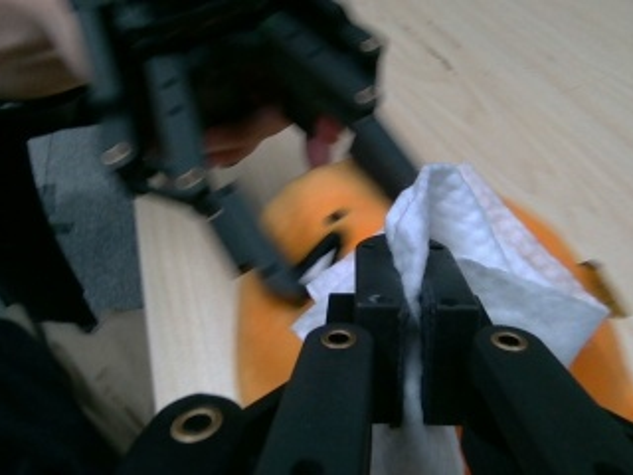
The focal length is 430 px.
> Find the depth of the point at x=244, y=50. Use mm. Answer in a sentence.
Relative to the camera, the point at x=244, y=50 sits at a depth of 152 mm.
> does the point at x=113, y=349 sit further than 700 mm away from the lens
No
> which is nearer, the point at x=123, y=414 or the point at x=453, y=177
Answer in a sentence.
Measured from the camera, the closer of the point at x=123, y=414 and the point at x=453, y=177 is the point at x=453, y=177.
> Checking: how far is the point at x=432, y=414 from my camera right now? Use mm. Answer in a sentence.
Seen from the camera, the point at x=432, y=414 lies at a depth of 75 mm.
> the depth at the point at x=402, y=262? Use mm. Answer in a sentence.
The range from the camera to the point at x=402, y=262 is 88 mm.
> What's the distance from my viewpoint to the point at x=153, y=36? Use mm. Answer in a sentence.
In this image, the depth of the point at x=153, y=36 is roughly 138 mm.
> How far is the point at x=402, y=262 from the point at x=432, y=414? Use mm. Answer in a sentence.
The distance from the point at x=402, y=262 to the point at x=432, y=414 is 30 mm.
